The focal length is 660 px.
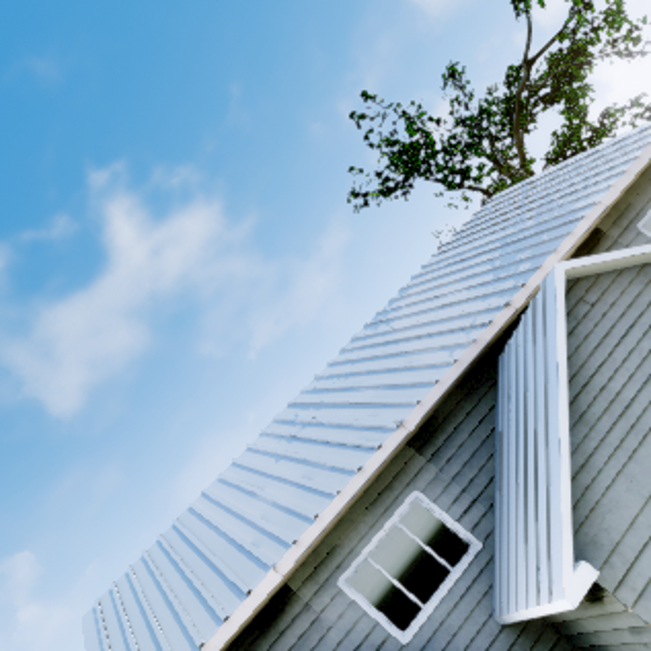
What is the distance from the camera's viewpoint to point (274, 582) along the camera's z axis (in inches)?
367

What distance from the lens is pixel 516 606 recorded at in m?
8.35

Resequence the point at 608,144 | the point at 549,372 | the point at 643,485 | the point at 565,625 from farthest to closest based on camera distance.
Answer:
the point at 608,144, the point at 565,625, the point at 549,372, the point at 643,485

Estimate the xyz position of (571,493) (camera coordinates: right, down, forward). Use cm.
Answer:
(295, 203, 755)

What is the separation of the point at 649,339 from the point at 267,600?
6619 millimetres

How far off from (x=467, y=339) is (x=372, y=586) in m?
4.42

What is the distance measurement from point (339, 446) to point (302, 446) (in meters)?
1.66

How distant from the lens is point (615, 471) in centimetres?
767

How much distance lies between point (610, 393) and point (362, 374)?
6.69m

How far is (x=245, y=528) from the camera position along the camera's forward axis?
37.9 ft

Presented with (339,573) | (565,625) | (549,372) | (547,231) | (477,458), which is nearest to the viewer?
(549,372)

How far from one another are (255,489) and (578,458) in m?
6.89

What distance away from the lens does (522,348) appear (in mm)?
9715

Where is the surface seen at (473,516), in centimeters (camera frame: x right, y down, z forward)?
(242, 314, 1034)

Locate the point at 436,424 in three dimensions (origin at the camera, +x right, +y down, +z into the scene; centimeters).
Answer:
(192, 174, 1109)

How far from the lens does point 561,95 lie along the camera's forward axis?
26.4m

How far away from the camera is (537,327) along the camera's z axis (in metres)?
9.21

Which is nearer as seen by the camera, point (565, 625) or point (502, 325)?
point (565, 625)

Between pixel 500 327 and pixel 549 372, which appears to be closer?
pixel 549 372

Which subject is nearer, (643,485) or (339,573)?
(643,485)

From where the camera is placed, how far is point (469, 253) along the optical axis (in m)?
16.2

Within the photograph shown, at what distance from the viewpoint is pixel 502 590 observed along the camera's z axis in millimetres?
9278

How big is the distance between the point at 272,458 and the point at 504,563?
591 cm
